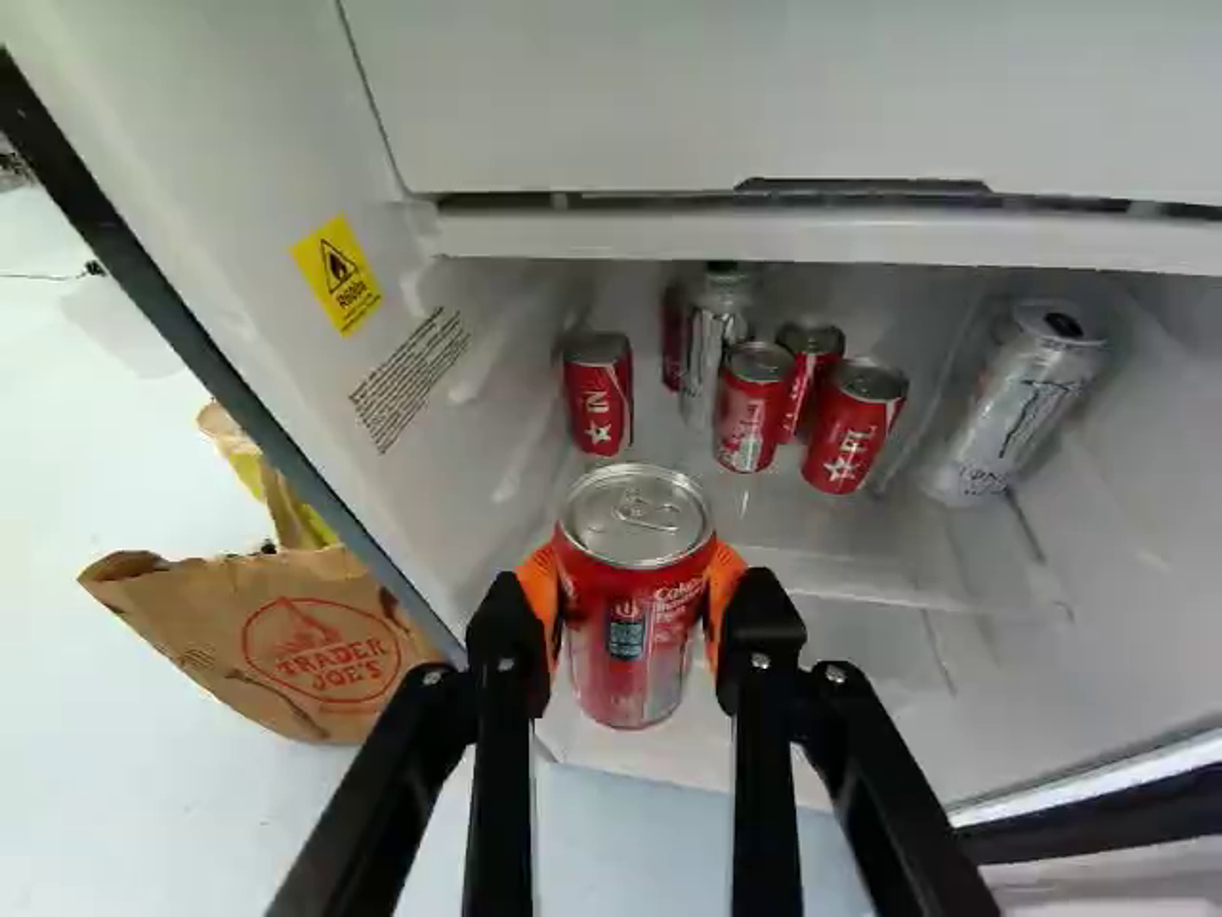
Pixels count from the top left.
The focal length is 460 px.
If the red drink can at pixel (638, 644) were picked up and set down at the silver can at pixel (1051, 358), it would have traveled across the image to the right.
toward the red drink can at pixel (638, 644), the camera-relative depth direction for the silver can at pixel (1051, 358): closer
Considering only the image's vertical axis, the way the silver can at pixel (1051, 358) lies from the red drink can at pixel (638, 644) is up.
